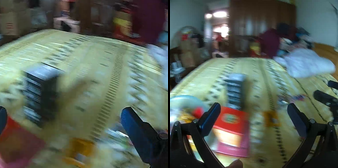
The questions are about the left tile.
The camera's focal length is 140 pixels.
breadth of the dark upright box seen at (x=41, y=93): 11 centimetres
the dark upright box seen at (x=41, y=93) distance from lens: 35 centimetres
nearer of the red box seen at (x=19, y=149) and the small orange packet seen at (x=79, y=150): the red box
